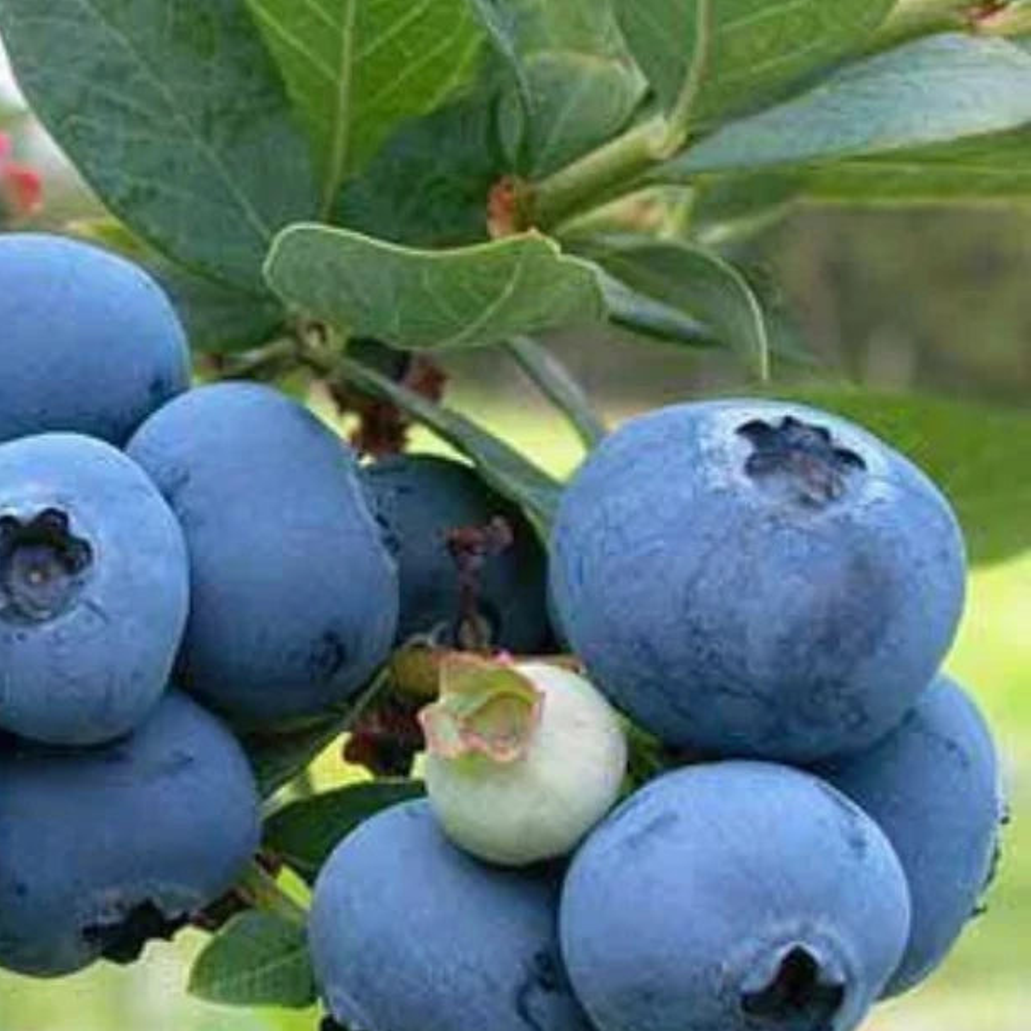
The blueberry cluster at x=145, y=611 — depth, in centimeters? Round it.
22 cm.

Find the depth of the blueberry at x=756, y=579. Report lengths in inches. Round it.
9 in.

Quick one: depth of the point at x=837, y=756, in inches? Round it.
9 in.

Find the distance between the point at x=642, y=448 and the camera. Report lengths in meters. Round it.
0.22 m.

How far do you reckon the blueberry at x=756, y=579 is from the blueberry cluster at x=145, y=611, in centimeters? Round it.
3 cm.

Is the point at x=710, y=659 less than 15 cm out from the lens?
No.

